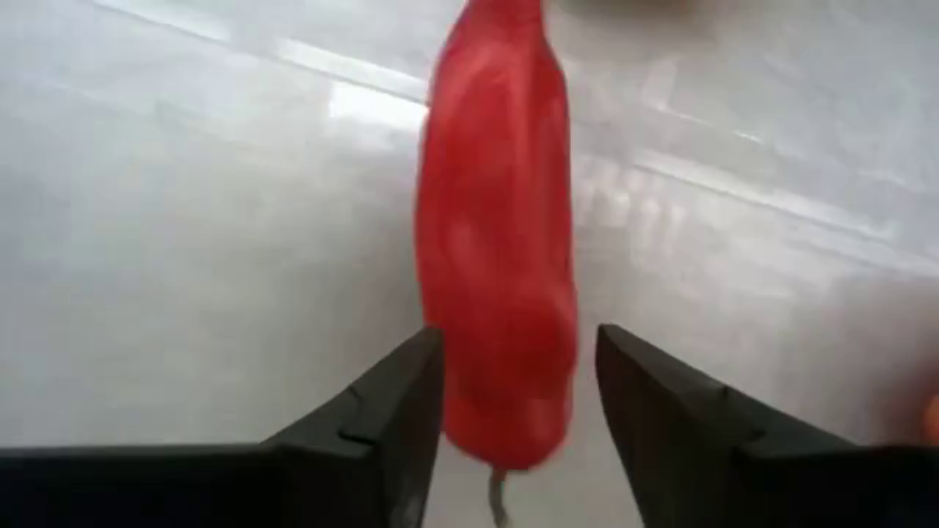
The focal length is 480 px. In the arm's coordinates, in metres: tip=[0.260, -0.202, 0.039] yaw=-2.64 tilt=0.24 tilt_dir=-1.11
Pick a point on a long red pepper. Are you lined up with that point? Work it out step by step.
Long red pepper: pixel (498, 250)
Spot straight below the gripper: (518, 338)
Error right in the picture ≈ -0.006 m
Error up in the picture ≈ 0.022 m
Picture right, in the arm's axes = (cos(yaw), sin(yaw)) = (cos(-2.64), sin(-2.64)) = (-0.877, -0.481)
Picture up, in the arm's axes = (-sin(yaw), cos(yaw)) = (0.481, -0.877)
Move = error right × picture right + error up × picture up = -0.006 × (-0.877, -0.481) + 0.022 × (0.481, -0.877) = (0.016, -0.016) m
Goal = tip + move = (0.260, -0.202) + (0.016, -0.016) = (0.276, -0.218) m
Length of the move = √(0.016² + (-0.016)²) = 0.023 m
Lined up (within 0.02 m)? 0.023 ≥ 0.02, so no
